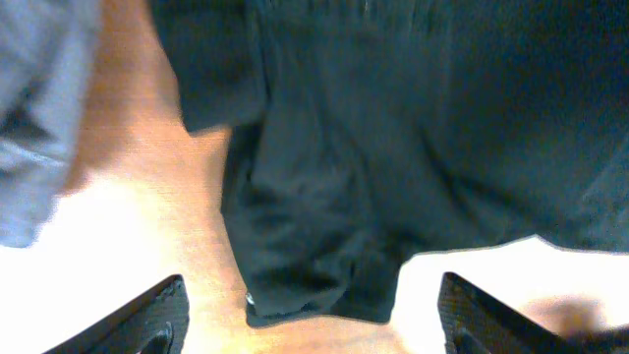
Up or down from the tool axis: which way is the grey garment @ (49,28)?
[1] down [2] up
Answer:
[2] up
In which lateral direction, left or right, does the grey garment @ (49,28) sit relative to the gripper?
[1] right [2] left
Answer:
[2] left
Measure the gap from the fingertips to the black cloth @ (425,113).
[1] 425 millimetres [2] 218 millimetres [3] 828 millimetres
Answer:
[2] 218 millimetres
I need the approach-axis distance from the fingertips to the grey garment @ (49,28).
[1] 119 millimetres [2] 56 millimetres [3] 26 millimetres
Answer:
[1] 119 millimetres
